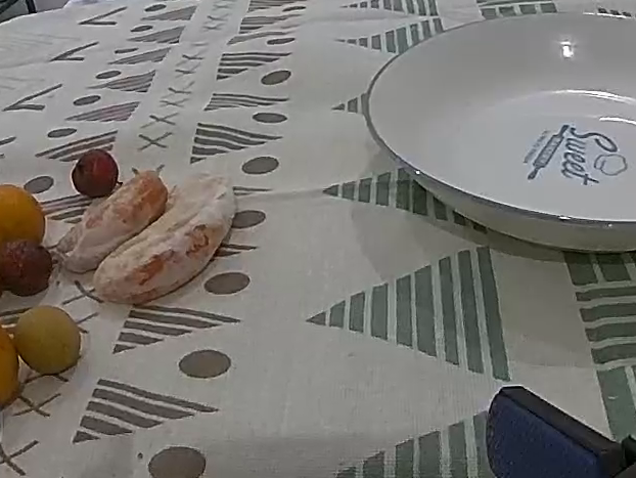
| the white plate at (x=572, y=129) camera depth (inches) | 14 |
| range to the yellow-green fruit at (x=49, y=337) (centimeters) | 28 |
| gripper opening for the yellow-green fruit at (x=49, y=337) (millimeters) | 26 |
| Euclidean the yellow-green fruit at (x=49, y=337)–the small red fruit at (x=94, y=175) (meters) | 0.13 |
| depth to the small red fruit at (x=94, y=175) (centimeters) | 39 |
